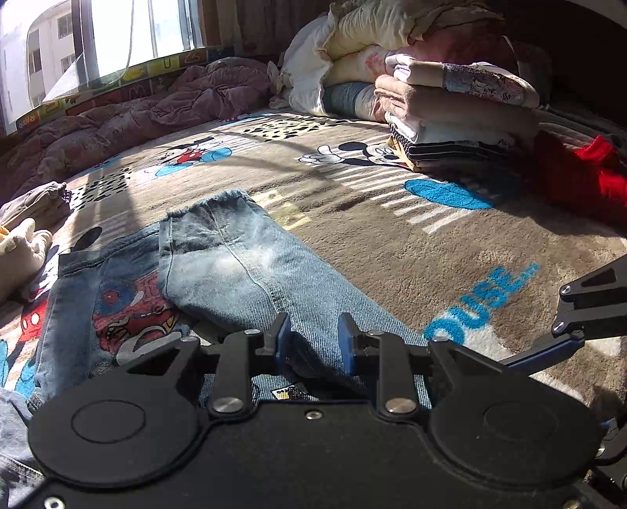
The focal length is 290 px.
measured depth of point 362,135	24.7 inches
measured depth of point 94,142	38.1 inches
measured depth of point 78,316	8.0 inches
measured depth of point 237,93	46.3 inches
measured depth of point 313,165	19.2 inches
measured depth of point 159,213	15.2 inches
